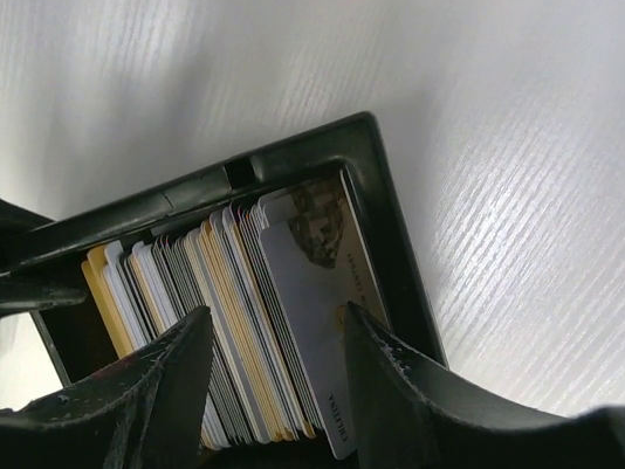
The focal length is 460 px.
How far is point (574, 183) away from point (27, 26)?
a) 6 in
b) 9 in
b
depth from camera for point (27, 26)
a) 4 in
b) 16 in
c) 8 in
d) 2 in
c
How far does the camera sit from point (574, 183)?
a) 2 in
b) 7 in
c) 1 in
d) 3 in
b
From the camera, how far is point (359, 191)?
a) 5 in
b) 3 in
a
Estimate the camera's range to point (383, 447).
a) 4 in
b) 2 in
a
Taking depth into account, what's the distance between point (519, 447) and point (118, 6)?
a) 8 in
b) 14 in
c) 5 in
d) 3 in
a
